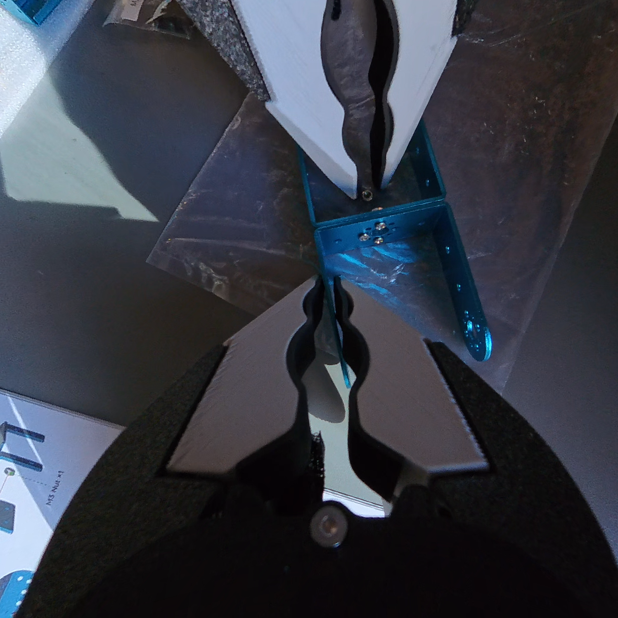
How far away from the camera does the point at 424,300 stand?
147mm

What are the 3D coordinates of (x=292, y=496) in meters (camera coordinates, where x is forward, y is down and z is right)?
(0.136, 0.076, -0.006)

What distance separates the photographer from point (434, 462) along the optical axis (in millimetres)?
63

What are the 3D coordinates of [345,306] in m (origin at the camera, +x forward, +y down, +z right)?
(0.120, -0.001, 0.014)

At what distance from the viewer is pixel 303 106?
4.35 inches

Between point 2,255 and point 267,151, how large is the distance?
149mm

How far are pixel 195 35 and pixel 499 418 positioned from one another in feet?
0.821

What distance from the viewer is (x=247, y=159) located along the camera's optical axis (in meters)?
0.178

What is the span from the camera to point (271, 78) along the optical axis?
102 mm

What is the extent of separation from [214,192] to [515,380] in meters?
0.169

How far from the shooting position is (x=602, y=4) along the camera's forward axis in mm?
165

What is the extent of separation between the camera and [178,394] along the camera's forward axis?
0.081 m

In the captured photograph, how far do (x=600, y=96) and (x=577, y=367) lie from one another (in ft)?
0.446

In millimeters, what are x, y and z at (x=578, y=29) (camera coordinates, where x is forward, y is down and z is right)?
(164, -146, 142)

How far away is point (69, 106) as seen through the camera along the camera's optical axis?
203mm

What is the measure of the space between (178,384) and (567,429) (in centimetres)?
14.7

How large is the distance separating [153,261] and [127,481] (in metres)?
0.130

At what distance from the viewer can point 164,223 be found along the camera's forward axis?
0.177m
